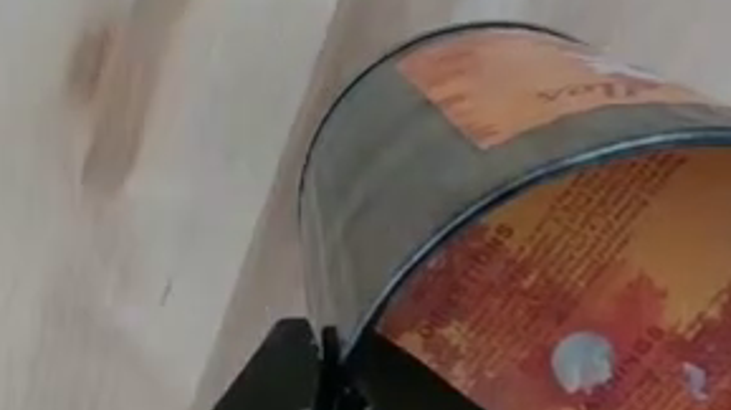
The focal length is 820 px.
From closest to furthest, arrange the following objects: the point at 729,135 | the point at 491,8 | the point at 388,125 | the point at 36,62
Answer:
the point at 729,135 < the point at 388,125 < the point at 36,62 < the point at 491,8

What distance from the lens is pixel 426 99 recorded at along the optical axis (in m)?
0.118

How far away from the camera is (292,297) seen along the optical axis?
22.1 cm

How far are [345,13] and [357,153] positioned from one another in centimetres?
9.6

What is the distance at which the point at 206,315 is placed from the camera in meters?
0.216

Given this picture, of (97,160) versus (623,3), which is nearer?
(97,160)

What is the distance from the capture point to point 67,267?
20.2 cm

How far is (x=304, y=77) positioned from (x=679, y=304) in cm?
11.3

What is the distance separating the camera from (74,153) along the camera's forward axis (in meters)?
0.196

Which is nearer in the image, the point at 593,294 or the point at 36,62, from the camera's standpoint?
the point at 593,294

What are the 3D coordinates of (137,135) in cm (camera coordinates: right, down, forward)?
(-5.7, -1.8, 19.9)

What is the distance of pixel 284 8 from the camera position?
0.664ft

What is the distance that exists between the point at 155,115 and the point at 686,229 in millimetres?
127

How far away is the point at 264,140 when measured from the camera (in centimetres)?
20.9

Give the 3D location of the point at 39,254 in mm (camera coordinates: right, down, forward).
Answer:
(-83, 13, 199)

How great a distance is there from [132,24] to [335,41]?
2.00 inches

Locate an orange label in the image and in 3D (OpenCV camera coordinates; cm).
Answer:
[631, 297], at (3.7, 1.3, 12.5)

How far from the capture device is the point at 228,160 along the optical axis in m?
0.208
